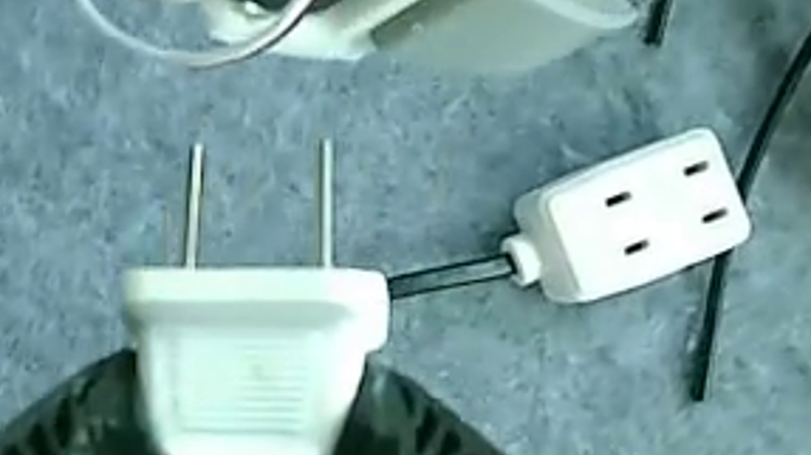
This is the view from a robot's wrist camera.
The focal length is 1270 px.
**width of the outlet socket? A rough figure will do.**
Somewhere near 3 centimetres.

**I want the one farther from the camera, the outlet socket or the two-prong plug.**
The outlet socket sits farther back.

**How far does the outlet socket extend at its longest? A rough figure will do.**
Roughly 6 centimetres.

